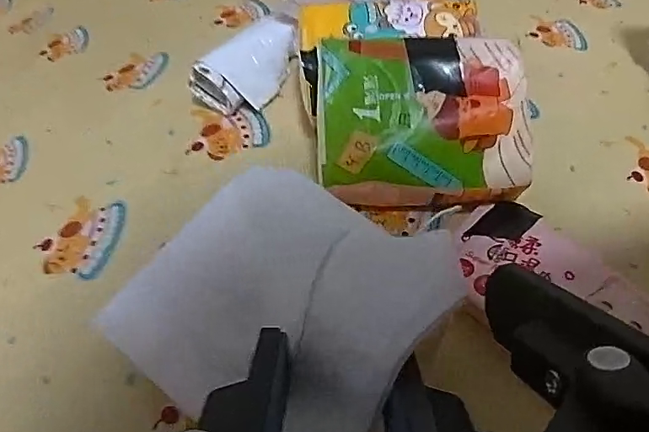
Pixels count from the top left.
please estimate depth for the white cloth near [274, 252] 13.7 centimetres.
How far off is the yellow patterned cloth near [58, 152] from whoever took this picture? Its depth is about 22.0 centimetres.
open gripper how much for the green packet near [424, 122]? It measures about 7.1 centimetres.
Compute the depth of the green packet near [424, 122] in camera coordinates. The depth is 16.3 centimetres.
